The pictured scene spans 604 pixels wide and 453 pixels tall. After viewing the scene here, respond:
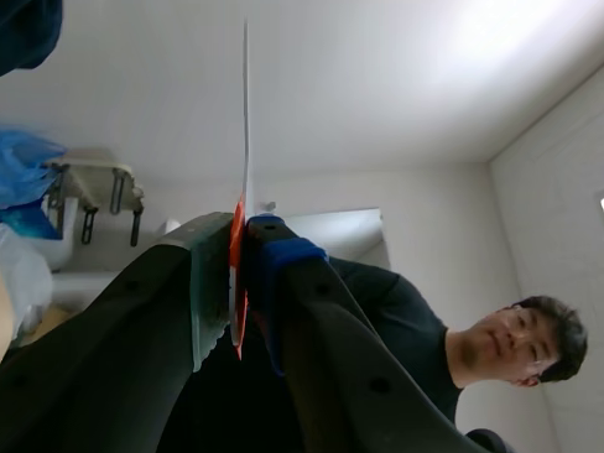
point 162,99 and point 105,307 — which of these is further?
point 162,99

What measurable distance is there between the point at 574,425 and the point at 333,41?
199.1cm

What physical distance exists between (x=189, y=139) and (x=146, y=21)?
28.55 inches

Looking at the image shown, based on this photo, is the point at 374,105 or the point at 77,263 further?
the point at 77,263

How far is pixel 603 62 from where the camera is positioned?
179.2 cm

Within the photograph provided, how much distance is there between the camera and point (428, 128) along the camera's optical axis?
7.057 feet

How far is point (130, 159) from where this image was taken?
2092mm

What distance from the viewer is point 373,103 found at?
1891 millimetres

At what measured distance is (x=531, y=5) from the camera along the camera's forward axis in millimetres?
1436

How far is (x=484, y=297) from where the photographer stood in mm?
2483

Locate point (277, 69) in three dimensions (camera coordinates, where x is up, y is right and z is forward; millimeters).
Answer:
(523, -81, 1606)

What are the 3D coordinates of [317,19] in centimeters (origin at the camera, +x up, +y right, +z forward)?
(59.9, 4.4, 138.5)

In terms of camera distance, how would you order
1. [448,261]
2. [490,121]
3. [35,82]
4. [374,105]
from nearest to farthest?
[35,82] < [374,105] < [490,121] < [448,261]

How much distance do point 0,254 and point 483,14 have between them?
1933 millimetres

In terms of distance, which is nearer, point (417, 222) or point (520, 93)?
point (520, 93)

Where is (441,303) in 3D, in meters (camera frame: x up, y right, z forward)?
(-0.390, 0.701, 2.469)

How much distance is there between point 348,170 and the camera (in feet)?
8.27

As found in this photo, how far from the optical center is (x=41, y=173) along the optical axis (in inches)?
70.20

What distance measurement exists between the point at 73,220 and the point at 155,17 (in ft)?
3.98

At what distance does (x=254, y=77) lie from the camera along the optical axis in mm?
1631

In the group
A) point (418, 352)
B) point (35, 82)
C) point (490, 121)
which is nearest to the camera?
point (418, 352)

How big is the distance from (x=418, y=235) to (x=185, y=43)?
1.59 metres

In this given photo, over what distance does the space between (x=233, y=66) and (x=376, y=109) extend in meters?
0.65
